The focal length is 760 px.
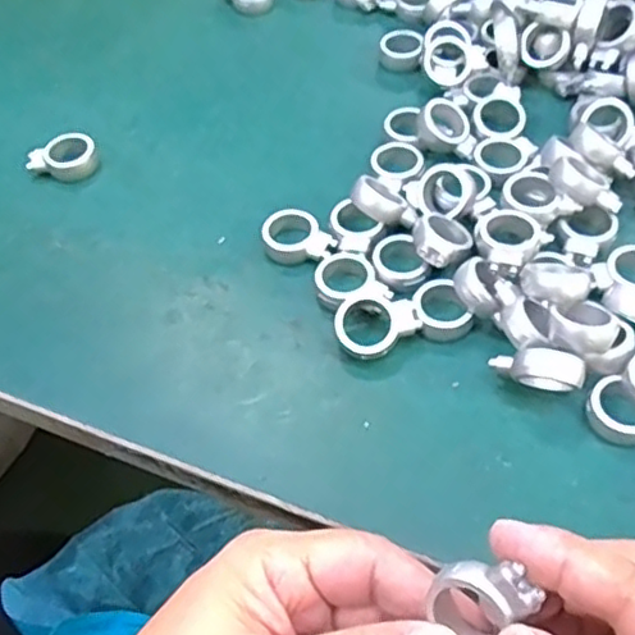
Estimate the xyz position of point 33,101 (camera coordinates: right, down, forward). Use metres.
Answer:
(-0.157, -0.119, 0.423)

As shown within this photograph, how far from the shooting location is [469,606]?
0.213 m

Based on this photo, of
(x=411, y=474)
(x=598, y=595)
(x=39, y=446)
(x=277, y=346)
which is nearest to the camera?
(x=598, y=595)

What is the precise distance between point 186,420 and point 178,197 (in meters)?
0.125

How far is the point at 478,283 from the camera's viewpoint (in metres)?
0.303

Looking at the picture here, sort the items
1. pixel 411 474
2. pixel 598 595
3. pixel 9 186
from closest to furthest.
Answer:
pixel 598 595 → pixel 411 474 → pixel 9 186

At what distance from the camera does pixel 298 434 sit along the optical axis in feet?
0.952

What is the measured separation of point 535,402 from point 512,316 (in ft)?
0.112

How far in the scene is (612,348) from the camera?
0.922 ft

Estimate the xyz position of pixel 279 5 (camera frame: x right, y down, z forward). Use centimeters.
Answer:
(-2.3, -19.3, 46.9)

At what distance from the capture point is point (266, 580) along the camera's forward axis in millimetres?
221

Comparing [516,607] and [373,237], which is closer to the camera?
[516,607]

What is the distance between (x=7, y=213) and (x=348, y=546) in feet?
0.809

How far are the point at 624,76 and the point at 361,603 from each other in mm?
294

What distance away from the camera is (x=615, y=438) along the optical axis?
0.907 ft

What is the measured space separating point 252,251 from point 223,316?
0.128 feet

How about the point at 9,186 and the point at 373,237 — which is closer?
the point at 373,237

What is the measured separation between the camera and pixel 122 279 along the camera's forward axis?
34.1 cm

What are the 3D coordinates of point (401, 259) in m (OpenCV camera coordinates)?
(0.038, -0.026, 0.339)

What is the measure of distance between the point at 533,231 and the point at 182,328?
0.153 metres

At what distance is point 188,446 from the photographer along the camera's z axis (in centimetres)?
29.3

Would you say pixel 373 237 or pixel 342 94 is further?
pixel 342 94

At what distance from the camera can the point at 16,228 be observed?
366 millimetres
